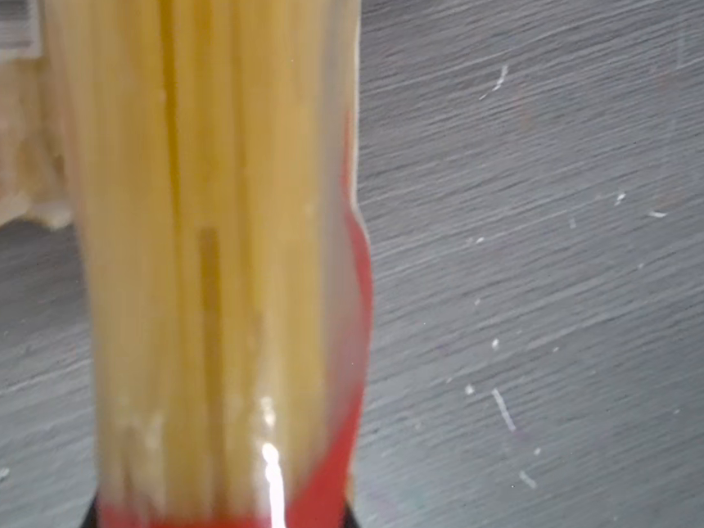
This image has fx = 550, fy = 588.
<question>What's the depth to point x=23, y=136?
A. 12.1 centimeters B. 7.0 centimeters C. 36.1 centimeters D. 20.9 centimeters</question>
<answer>A. 12.1 centimeters</answer>
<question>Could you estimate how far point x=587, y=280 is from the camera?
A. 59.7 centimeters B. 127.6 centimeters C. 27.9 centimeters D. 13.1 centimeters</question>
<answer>C. 27.9 centimeters</answer>
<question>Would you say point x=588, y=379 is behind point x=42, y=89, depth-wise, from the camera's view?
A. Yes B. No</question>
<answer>A. Yes</answer>
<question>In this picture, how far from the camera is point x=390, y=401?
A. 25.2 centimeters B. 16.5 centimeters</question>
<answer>A. 25.2 centimeters</answer>
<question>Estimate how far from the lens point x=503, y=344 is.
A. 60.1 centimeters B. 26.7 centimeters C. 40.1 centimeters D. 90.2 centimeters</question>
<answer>B. 26.7 centimeters</answer>
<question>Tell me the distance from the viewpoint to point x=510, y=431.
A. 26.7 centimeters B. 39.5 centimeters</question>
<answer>A. 26.7 centimeters</answer>
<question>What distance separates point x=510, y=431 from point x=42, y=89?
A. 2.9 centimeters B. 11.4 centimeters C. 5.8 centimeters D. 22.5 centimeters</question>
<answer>D. 22.5 centimeters</answer>
